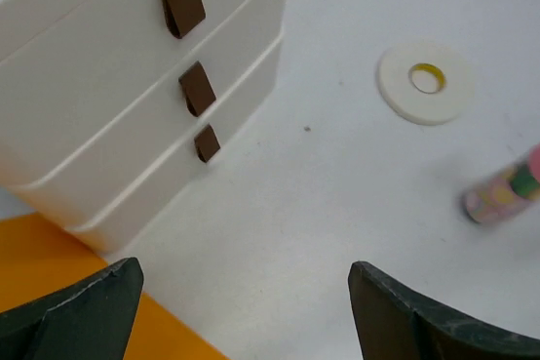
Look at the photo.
Set the gripper width for the white tape roll: how wide is it?

~115 millimeters

Need depth of the white tape roll from the camera.

~425 millimeters

